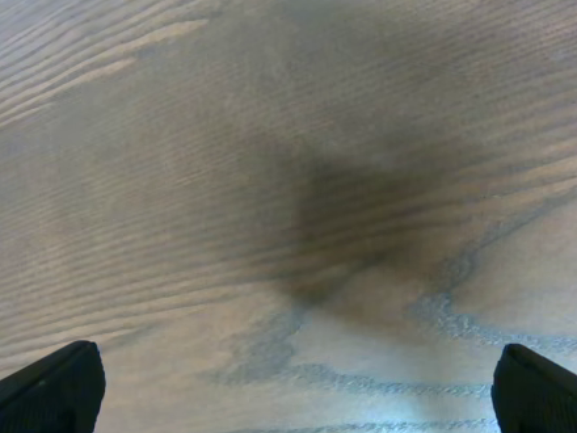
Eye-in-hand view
Give me the depth of the spot at (543, 404). Use a full sentence.
The spot at (543, 404) sits 76 millimetres from the camera.
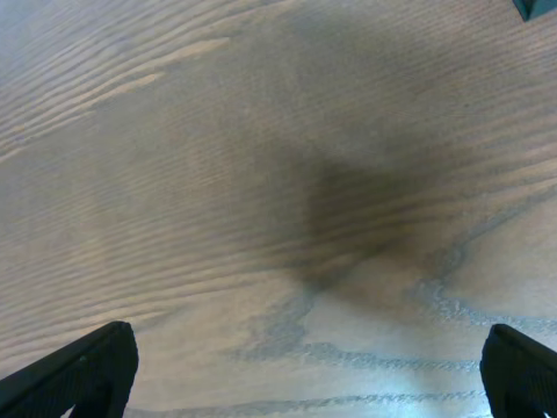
Give me the depth of the spot at (429, 106). Use a full sentence.
The spot at (429, 106) sits 219 millimetres from the camera.
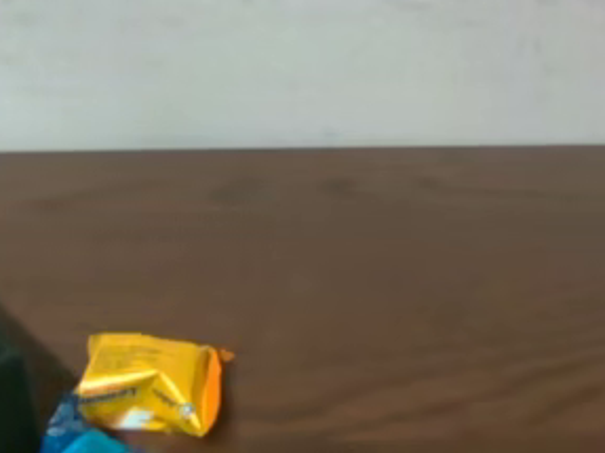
Give me the depth of the spot at (32, 163). Use a full sentence.
The spot at (32, 163) sits 571 millimetres from the camera.
